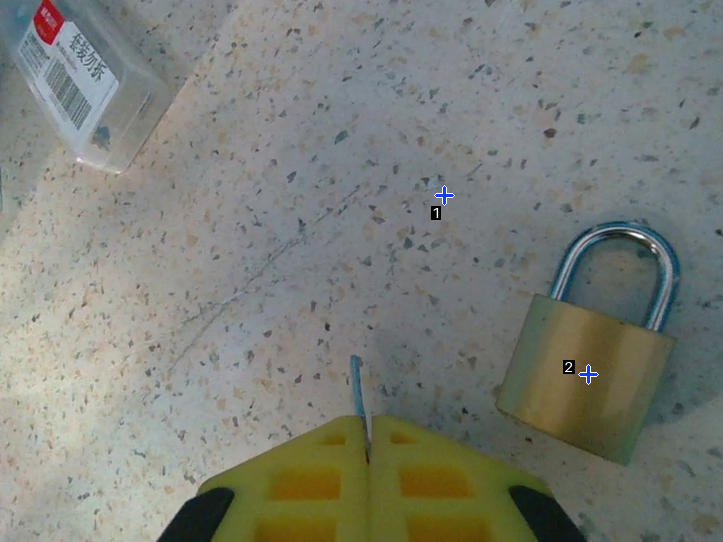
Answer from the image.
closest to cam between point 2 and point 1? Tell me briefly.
I'd say point 2.

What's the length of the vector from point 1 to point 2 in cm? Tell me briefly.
I get 5.1 cm.

